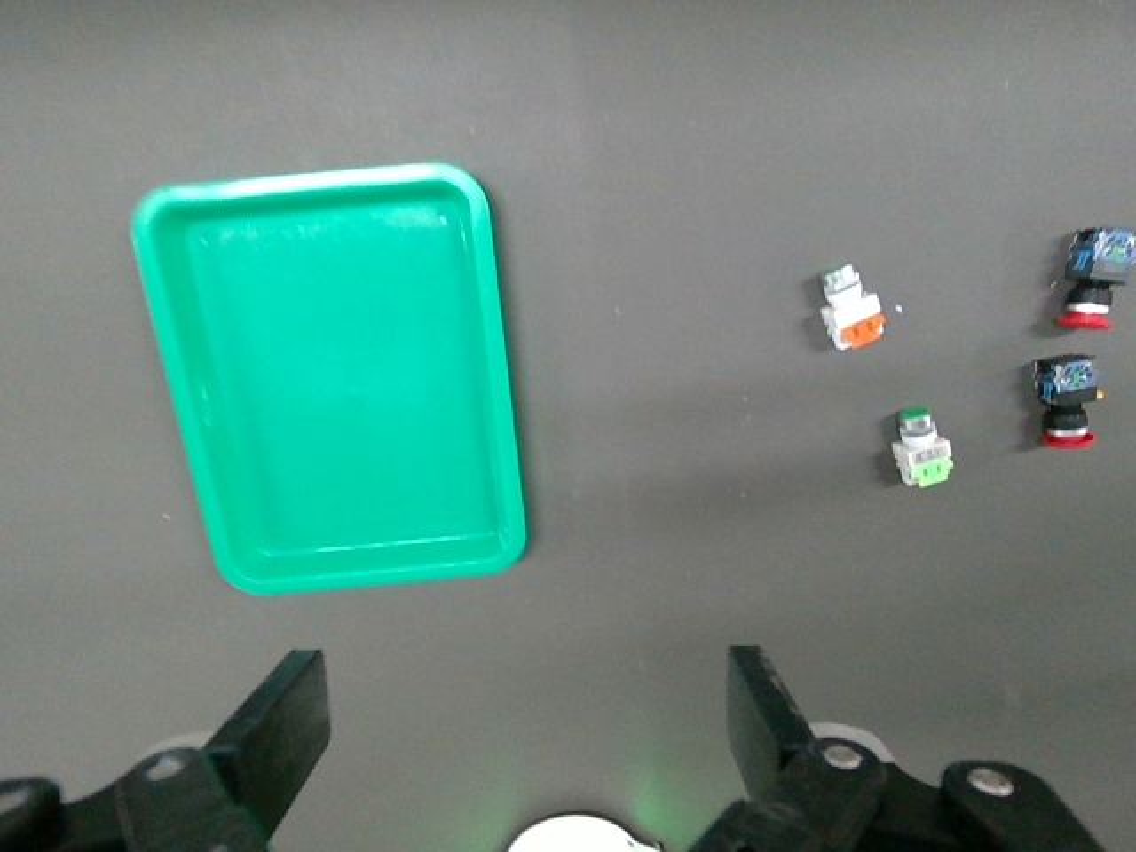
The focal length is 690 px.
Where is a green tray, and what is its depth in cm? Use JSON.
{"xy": [331, 373], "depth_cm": 56.3}
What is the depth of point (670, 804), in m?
0.701
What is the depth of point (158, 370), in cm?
55.7
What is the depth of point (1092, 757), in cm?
70.5
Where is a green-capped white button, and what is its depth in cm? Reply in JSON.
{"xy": [923, 449], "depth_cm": 57.6}
